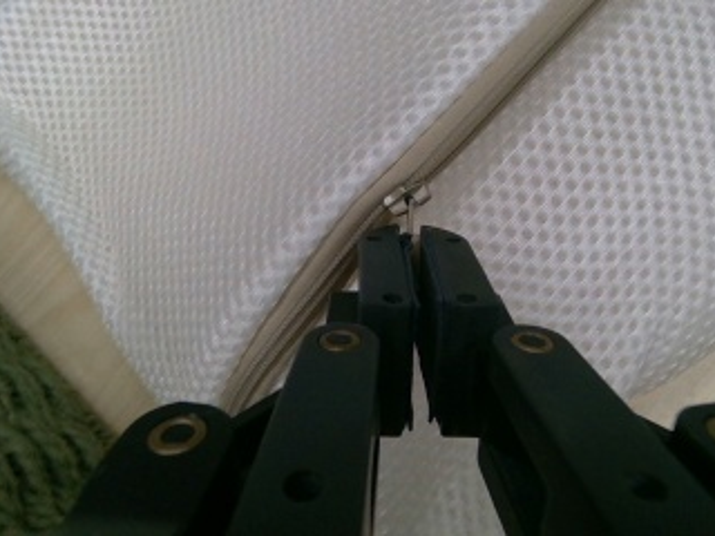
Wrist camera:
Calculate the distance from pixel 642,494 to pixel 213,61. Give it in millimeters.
Roughly 162 mm.

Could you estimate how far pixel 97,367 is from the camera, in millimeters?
Roughly 161 mm.

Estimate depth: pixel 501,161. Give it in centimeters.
Roughly 12.4 cm.

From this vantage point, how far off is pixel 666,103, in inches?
Roughly 4.9 in.

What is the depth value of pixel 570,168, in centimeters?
Roughly 12.2 cm.

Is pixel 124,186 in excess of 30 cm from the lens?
Nope.

